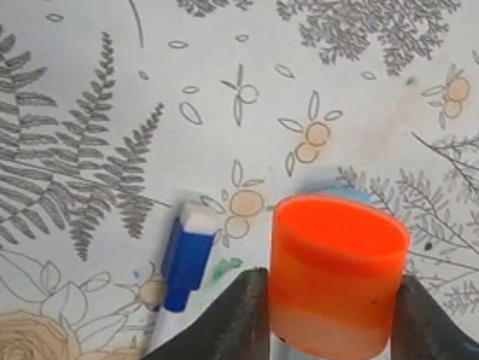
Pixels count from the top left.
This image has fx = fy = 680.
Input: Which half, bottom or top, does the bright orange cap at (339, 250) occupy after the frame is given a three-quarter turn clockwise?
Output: top
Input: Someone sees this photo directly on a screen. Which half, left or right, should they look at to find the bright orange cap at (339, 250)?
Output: right
